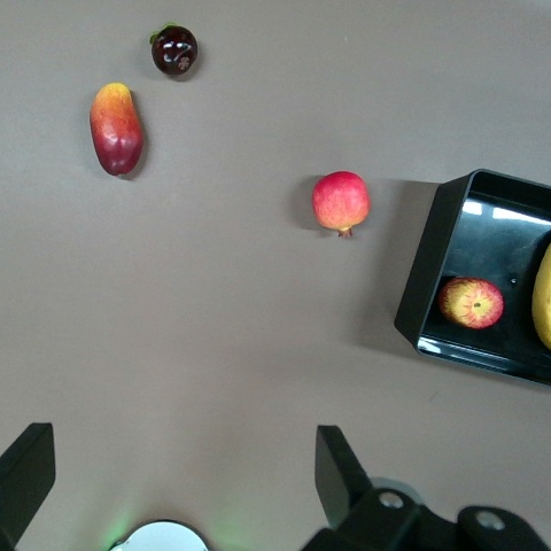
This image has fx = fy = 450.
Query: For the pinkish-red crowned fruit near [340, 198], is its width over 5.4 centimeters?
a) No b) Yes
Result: b
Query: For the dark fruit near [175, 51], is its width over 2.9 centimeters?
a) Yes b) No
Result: a
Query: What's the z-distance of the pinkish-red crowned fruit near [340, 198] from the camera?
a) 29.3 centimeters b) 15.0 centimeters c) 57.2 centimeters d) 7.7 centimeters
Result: c
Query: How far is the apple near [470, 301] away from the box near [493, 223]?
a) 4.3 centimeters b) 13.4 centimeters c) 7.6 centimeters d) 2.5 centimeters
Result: b
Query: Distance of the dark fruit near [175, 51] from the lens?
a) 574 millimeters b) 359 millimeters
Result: a
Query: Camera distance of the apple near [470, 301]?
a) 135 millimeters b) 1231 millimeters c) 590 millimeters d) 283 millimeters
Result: c
